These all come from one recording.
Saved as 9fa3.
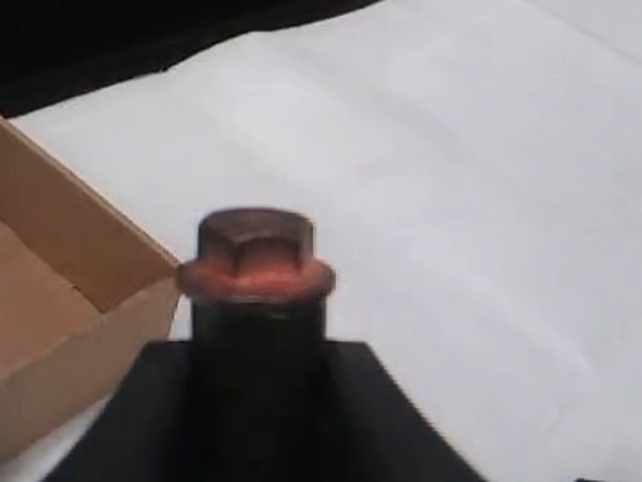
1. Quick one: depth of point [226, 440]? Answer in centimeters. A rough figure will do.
11
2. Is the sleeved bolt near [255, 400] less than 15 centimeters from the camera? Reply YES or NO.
YES.
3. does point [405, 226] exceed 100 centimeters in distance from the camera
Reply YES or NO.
NO.
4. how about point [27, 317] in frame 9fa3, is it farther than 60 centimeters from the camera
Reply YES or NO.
NO.
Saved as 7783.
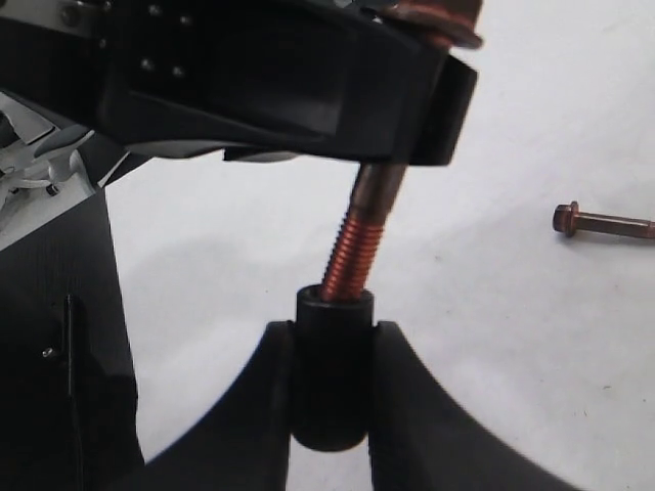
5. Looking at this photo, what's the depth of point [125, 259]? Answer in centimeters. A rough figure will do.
46
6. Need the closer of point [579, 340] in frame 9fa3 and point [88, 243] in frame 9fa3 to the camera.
point [88, 243] in frame 9fa3
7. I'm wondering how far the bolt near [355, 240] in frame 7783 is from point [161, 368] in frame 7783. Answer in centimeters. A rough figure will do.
27
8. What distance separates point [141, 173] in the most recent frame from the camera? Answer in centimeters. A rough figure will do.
60
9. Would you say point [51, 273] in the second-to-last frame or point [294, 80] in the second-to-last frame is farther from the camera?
point [294, 80] in the second-to-last frame
